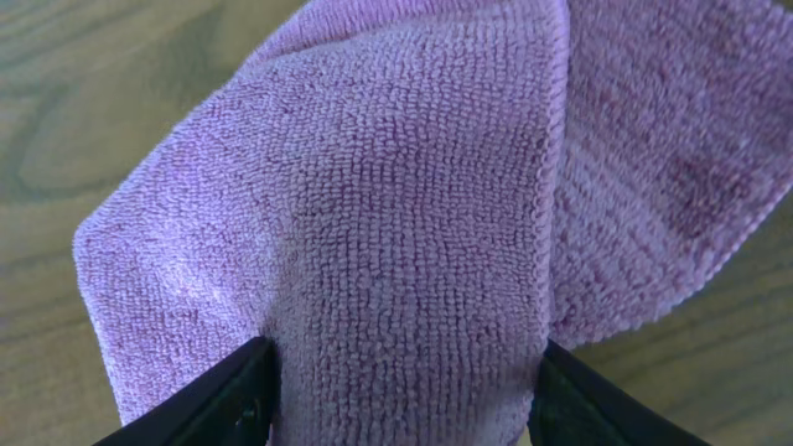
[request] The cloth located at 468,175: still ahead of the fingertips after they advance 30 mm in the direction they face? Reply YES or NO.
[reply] NO
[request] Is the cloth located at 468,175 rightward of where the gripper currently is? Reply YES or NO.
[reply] YES
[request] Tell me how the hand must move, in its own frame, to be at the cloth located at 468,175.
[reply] 17 mm to the right, then 44 mm up, then 12 mm forward
